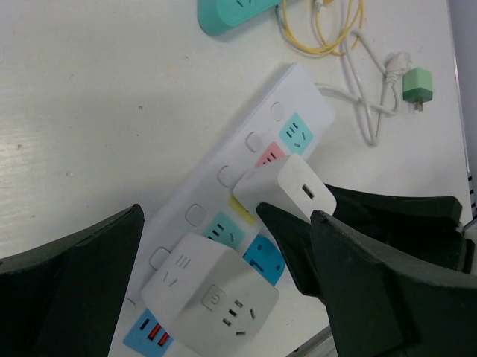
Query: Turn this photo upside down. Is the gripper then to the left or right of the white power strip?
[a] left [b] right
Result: b
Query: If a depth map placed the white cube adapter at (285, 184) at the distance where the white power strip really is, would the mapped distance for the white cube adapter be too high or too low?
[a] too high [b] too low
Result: a
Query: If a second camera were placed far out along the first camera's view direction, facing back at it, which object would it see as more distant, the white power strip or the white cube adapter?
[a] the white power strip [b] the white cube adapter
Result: b
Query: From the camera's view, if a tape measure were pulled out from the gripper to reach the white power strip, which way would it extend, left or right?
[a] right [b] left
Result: a
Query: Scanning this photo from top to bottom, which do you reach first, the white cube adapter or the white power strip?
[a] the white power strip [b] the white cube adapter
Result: a
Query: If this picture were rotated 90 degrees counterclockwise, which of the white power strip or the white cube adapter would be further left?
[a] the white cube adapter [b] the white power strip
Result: b
